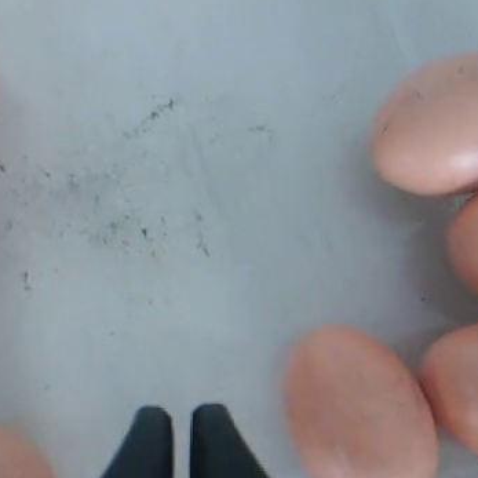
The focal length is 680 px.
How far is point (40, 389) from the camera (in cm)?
23.6
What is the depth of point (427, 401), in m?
0.203
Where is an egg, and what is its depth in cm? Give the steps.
Location: (463, 123)
Edges: (454, 56), (473, 191)
Apparent span = √((473 − 454)² + (191 − 56)²) = 136 px
True span ≈ 4.1 cm
Distance = focal length × true span ÷ apparent span = 680 × 4.1 ÷ 136 = 20.5 cm
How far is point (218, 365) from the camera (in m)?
0.236
